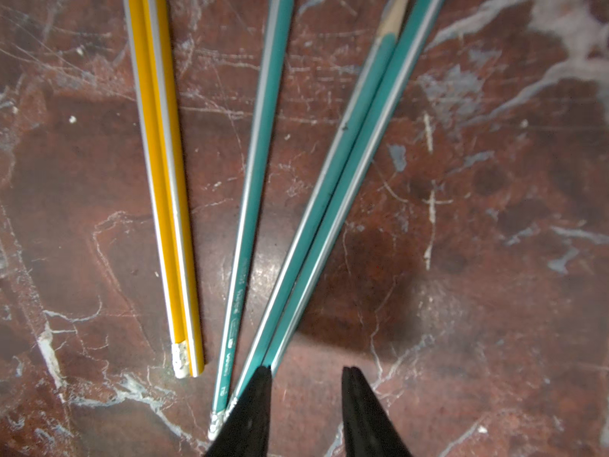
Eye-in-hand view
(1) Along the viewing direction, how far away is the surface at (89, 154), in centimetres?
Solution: 11.3 cm
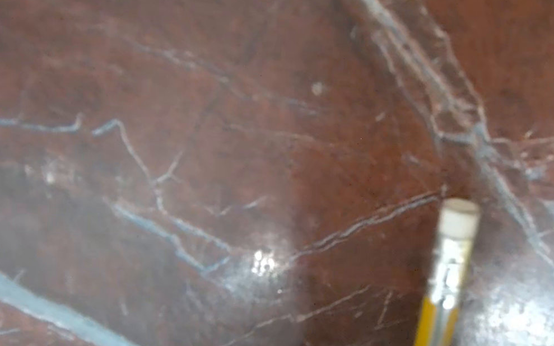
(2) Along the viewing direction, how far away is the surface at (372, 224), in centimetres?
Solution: 7.4 cm
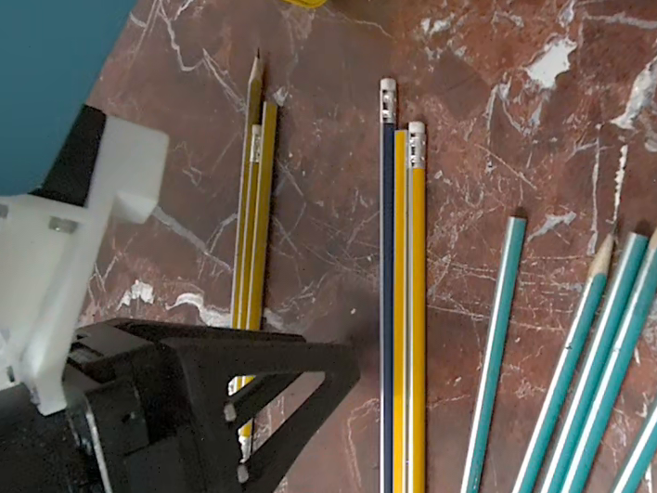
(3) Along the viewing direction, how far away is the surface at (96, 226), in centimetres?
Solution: 22.6 cm
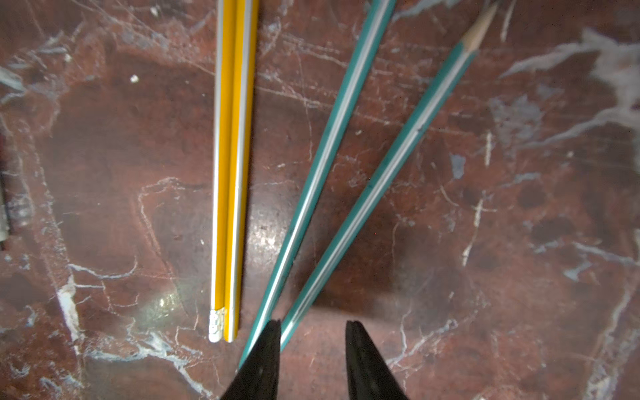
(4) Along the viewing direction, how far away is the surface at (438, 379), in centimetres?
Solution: 11.3 cm
